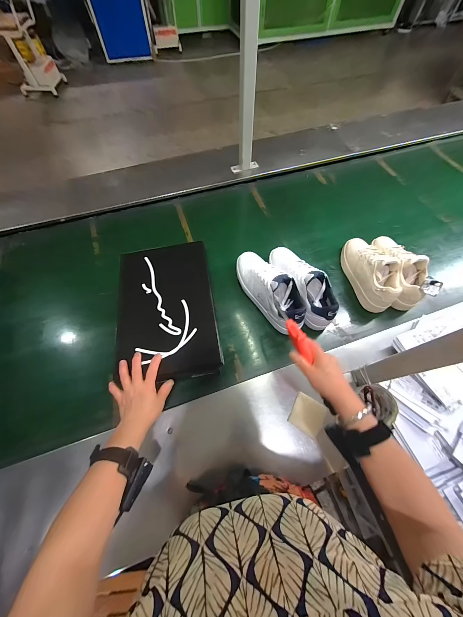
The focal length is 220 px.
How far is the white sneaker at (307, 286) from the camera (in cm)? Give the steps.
Opposite edges: (277, 247), (325, 329)
Real size across the line of sight ≈ 27.7 cm
Size in the image = √((325 − 277)² + (329 − 247)²) = 95 px
Depth = focal length × real size / size in the image = 220 × 27.7 / 95 = 64.1 cm
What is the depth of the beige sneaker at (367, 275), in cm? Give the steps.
Opposite edges: (366, 241), (366, 310)
Real size across the line of sight ≈ 21.3 cm
Size in the image = 310 − 241 = 69 px
Depth = focal length × real size / size in the image = 220 × 21.3 / 69 = 67.9 cm
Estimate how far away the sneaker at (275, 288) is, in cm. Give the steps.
Opposite edges: (241, 254), (301, 326)
Real size across the line of sight ≈ 27.0 cm
Size in the image = √((301 − 241)² + (326 − 254)²) = 94 px
Depth = focal length × real size / size in the image = 220 × 27.0 / 94 = 63.2 cm
